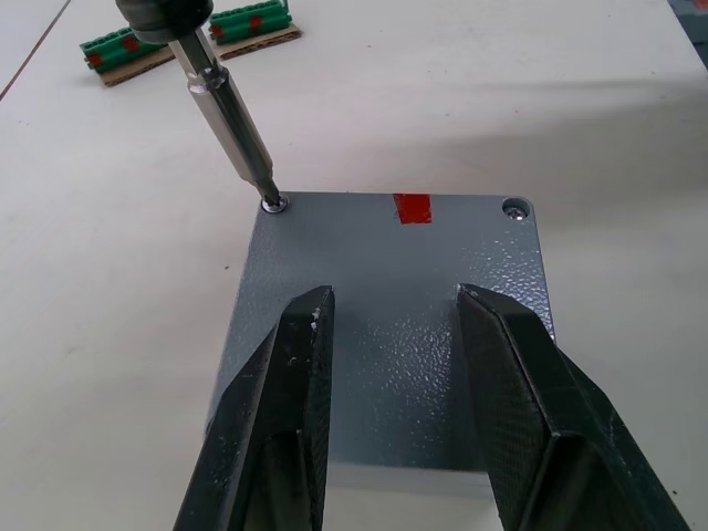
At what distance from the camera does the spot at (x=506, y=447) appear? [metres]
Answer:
0.070 metres, roughly.
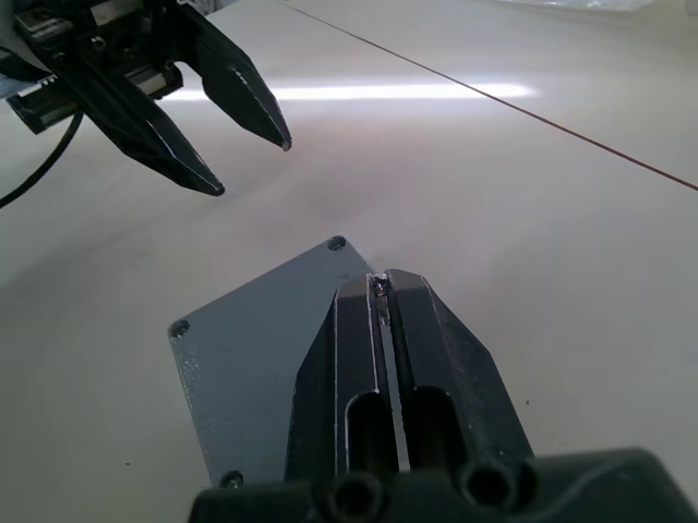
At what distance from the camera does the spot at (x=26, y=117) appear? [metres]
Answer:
0.161 metres, roughly.
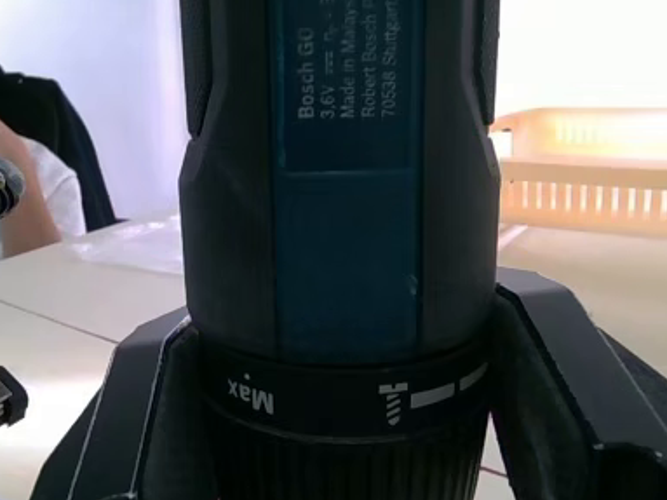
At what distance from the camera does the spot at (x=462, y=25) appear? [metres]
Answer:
0.067 metres, roughly.
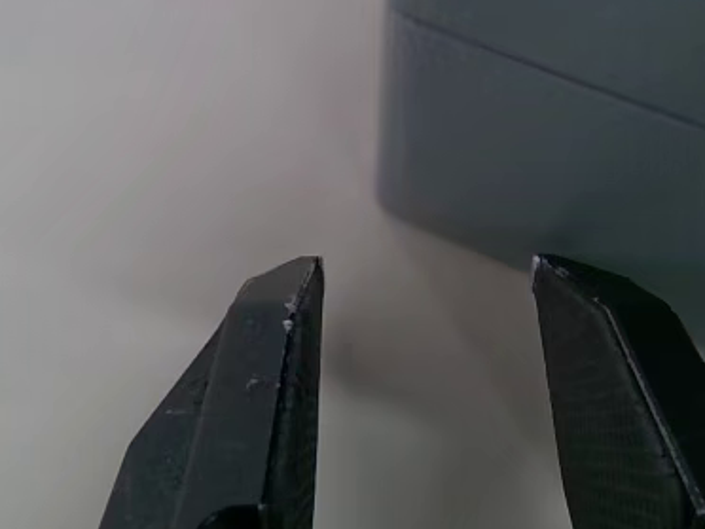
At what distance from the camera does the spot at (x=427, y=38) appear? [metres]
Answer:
0.074 metres, roughly.
